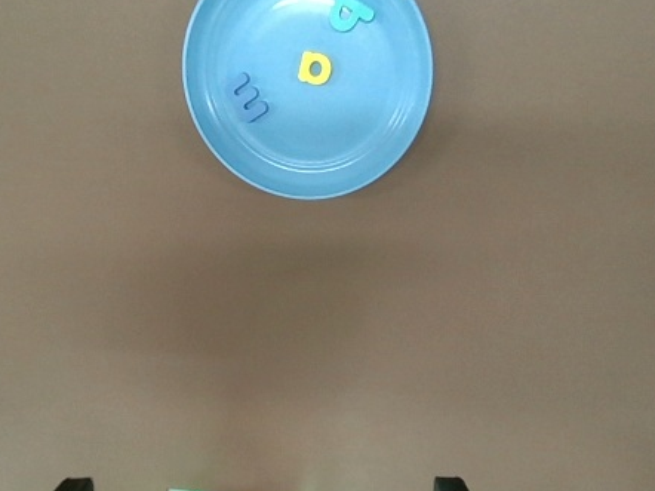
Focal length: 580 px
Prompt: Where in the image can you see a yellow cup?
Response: Not in the image

Prompt: what is distance of the blue plate seen at (268, 156) to the camera
Give it in metres.
Response: 0.50

